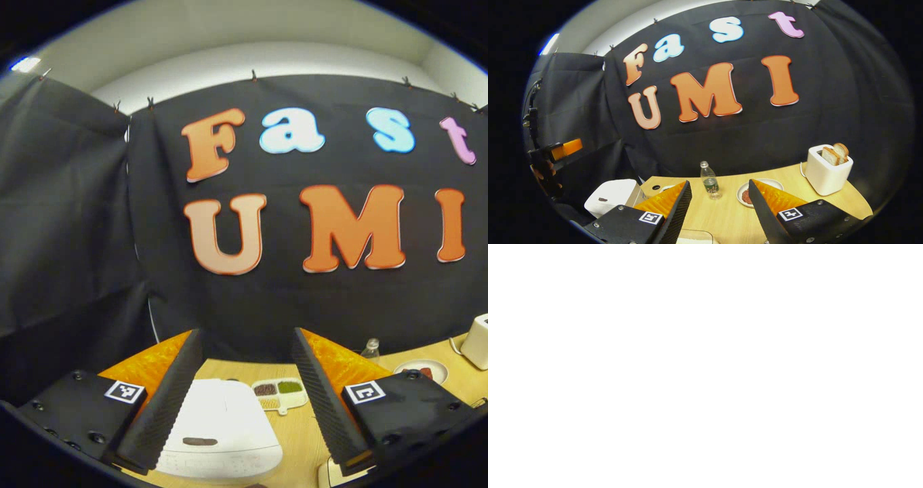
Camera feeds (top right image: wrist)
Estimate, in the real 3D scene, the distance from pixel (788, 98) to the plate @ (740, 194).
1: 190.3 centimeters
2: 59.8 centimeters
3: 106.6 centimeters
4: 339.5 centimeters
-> 2
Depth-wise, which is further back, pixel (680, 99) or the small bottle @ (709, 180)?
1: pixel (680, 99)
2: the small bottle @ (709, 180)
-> 1
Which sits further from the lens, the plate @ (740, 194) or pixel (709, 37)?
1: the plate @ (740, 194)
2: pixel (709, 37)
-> 2
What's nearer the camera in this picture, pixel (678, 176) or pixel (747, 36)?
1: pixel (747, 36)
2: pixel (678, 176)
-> 1
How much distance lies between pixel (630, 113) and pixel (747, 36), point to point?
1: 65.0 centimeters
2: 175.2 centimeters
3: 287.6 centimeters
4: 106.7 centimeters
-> 4
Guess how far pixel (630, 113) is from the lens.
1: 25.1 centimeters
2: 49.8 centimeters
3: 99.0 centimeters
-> 3
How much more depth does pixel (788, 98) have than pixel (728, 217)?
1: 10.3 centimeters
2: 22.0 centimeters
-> 2
